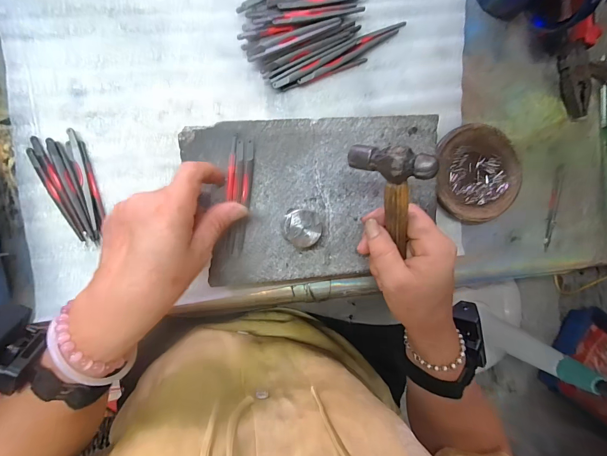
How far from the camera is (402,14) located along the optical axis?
365 millimetres

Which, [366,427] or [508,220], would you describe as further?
[508,220]

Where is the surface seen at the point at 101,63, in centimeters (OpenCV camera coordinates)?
(-20.6, -16.7, 32.4)

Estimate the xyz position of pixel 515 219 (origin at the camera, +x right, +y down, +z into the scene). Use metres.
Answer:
(0.262, -0.010, 0.395)

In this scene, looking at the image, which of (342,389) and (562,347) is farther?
(562,347)

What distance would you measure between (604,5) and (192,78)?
54.6 centimetres

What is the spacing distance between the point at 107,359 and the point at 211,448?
0.09 m

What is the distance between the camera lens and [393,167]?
0.22 meters

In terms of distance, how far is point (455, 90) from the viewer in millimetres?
377

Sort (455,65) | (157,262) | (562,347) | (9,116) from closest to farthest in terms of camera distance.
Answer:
(157,262)
(9,116)
(455,65)
(562,347)

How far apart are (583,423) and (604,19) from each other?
110.1 centimetres

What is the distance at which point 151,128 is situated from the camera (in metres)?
0.33

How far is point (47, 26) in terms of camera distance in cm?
31.3

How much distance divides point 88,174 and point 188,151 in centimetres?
12.2

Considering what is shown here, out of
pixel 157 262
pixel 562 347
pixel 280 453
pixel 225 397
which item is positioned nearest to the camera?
pixel 157 262

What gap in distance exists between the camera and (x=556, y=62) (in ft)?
1.29

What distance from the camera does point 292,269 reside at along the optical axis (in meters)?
0.31

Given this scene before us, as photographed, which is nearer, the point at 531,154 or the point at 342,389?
the point at 342,389

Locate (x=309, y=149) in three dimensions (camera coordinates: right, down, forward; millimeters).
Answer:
(5, -74, 301)

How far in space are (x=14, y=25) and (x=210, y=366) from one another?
381 mm

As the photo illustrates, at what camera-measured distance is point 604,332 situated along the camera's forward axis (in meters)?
1.07

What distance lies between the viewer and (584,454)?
886 millimetres

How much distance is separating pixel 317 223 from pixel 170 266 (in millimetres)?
131
